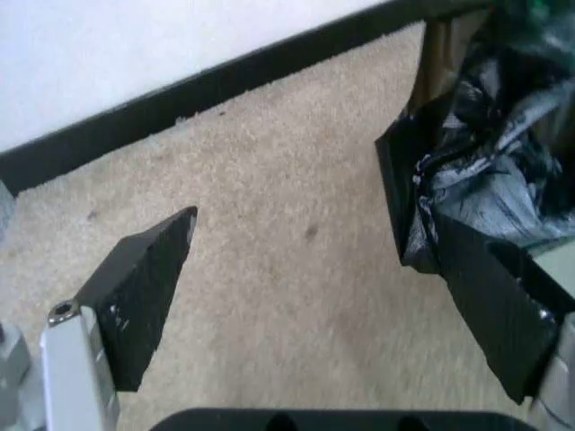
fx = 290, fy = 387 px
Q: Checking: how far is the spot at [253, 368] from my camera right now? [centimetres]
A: 24.8 centimetres or so.
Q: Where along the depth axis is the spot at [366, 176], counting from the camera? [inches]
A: Looks like 14.5 inches.
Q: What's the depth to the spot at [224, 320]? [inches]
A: 10.9 inches, roughly.
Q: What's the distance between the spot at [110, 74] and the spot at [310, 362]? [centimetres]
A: Straight line: 44.4 centimetres.
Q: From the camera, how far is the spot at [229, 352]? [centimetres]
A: Its depth is about 25.9 centimetres.
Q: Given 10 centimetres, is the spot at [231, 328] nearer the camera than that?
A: No.
